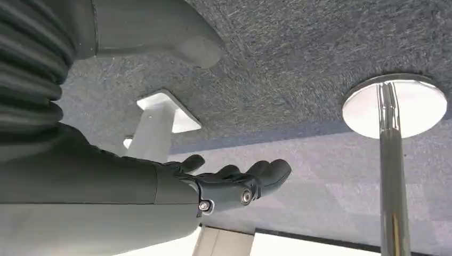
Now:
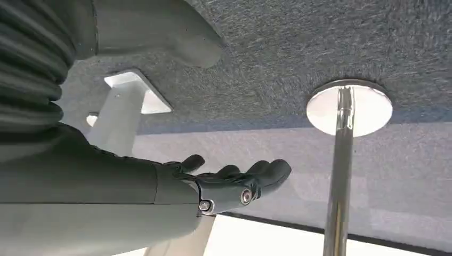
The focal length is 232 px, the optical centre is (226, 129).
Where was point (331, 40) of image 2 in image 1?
[362, 34]
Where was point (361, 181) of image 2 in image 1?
[417, 189]
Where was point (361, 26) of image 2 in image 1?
[396, 15]
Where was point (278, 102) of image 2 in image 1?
[310, 108]
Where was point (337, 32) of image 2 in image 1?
[369, 25]
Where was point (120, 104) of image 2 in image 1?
[152, 124]
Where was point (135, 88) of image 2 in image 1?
[165, 108]
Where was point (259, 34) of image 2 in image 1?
[283, 39]
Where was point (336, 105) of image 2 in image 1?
[376, 104]
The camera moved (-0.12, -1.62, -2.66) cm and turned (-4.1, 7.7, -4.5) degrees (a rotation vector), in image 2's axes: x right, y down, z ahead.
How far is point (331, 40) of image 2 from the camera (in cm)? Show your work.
Match in image 1: (362, 34)
Lens distortion: small
Corrected for the turn = (362, 34) rotated by (4.1, -7.7, 4.5) degrees = (333, 31)
Shift in y = 31 - 40 = -9 px, too small to triangulate
Depth ≈ 74.1 cm
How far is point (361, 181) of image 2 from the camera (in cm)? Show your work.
Match in image 1: (417, 189)
Lens distortion: small
Corrected for the turn = (417, 189) rotated by (4.1, -7.7, 4.5) degrees = (363, 179)
Shift in x = 363 - 361 = 2 px, too small to triangulate
Depth ≈ 138.6 cm
